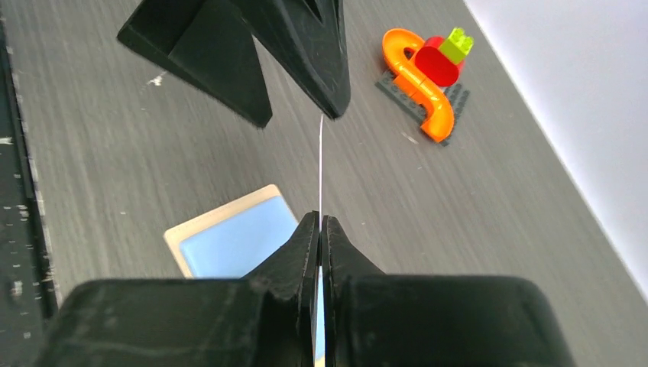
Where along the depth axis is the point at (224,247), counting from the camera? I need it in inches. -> It's about 10.5 inches away.
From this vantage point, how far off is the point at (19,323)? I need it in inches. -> About 7.9 inches.
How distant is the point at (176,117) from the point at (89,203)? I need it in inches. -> About 4.0 inches, straight-line.
